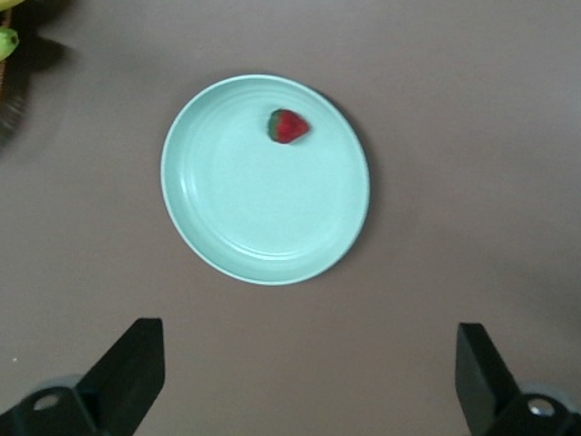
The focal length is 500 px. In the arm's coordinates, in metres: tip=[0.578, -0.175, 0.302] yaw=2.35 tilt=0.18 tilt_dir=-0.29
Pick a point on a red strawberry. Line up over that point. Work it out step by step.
Red strawberry: pixel (284, 127)
Going straight down, the gripper lands at: (384, 171)
Offset right in the image ≈ -0.085 m
Offset up in the image ≈ 0.045 m
Image right, in the arm's axes = (cos(yaw), sin(yaw)) = (cos(2.35), sin(2.35)) = (-0.703, 0.711)
Image up, in the arm's axes = (-sin(yaw), cos(yaw)) = (-0.711, -0.703)
Move = offset right × image right + offset up × image up = -0.085 × (-0.703, 0.711) + 0.045 × (-0.711, -0.703) = (0.028, -0.092) m
Target = tip + move = (0.578, -0.175) + (0.028, -0.092) = (0.606, -0.267) m
Distance to move = √(0.028² + (-0.092)²) = 0.096 m
Lined up before the move (within 0.02 m)? 0.096 ≥ 0.02, so no
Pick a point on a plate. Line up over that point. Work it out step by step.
Plate: pixel (270, 211)
Going straight down, the gripper lands at: (384, 171)
Offset right in the image ≈ -0.111 m
Offset up in the image ≈ -0.040 m
Image right, in the arm's axes = (cos(yaw), sin(yaw)) = (cos(2.35), sin(2.35)) = (-0.703, 0.711)
Image up, in the arm's axes = (-sin(yaw), cos(yaw)) = (-0.711, -0.703)
Move = offset right × image right + offset up × image up = -0.111 × (-0.703, 0.711) + (-0.040) × (-0.711, -0.703) = (0.106, -0.051) m
Target = tip + move = (0.578, -0.175) + (0.106, -0.051) = (0.684, -0.226) m
Distance to move = √(0.106² + (-0.051)²) = 0.118 m
Lined up before the move (within 0.02 m)? 0.118 ≥ 0.02, so no
